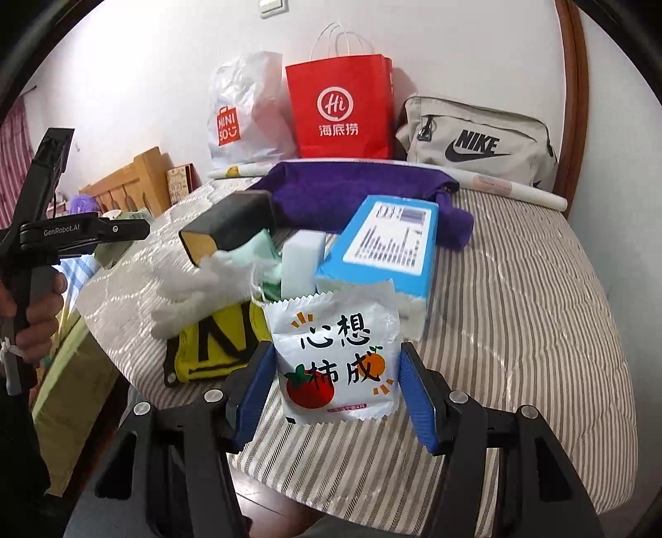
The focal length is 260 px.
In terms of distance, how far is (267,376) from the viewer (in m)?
0.095

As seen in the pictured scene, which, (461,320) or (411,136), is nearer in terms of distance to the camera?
(461,320)

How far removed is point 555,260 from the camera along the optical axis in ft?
0.885

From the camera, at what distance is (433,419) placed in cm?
6.6

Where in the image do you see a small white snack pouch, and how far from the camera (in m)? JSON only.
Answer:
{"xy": [337, 356], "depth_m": 0.108}

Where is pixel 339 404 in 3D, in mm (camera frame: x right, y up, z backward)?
(1, -57, -109)

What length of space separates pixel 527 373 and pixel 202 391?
0.288m

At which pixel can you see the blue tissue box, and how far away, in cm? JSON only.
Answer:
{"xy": [384, 252], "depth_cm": 20.6}

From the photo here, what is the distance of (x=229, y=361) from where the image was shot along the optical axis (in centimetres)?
19.6

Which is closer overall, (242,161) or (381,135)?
(381,135)

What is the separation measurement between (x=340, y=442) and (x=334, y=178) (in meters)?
0.459

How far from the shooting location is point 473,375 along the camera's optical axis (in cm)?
17.9

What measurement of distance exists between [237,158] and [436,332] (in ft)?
2.030

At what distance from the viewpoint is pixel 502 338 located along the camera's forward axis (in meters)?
0.198

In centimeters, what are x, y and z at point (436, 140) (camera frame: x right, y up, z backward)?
(20.3, 28.9, -43.4)

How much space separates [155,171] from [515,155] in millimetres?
1221

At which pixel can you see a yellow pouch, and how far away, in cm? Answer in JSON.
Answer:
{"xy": [214, 343], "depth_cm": 20.7}

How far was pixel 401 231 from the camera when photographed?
0.227 m

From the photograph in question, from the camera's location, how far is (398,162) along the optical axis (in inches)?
18.16

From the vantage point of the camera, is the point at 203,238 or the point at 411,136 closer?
the point at 203,238
